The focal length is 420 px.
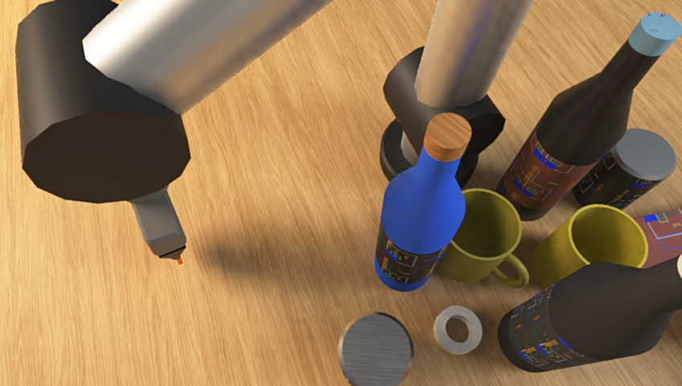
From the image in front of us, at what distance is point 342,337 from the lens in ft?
1.353

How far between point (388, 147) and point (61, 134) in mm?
415

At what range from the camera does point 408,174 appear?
35.6 centimetres

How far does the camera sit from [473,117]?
44.9 centimetres

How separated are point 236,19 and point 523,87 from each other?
1.843ft

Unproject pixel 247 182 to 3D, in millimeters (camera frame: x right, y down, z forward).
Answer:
(-138, -16, 618)

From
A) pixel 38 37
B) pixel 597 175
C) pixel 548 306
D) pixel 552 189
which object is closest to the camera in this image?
pixel 38 37

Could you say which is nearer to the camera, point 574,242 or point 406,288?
point 406,288

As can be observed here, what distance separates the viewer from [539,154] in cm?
46.6

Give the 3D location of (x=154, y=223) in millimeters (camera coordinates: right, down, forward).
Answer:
(-180, 29, 405)

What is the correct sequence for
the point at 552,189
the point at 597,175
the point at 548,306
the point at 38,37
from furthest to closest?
the point at 597,175 > the point at 552,189 > the point at 548,306 > the point at 38,37

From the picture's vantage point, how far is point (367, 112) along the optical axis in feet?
2.201

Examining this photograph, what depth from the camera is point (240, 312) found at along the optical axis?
1.747ft

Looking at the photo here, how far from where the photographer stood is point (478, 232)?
56.9 cm

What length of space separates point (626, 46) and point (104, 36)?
400mm

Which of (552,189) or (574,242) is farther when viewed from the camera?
(574,242)

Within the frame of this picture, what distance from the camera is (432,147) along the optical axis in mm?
290

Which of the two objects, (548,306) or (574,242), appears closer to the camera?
(548,306)

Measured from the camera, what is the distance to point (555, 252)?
0.487m

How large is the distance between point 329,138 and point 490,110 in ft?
0.864

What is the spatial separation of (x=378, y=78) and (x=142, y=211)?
44.3cm

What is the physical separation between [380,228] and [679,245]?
1.279 feet

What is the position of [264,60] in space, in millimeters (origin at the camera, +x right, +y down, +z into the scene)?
(-133, -230, 727)
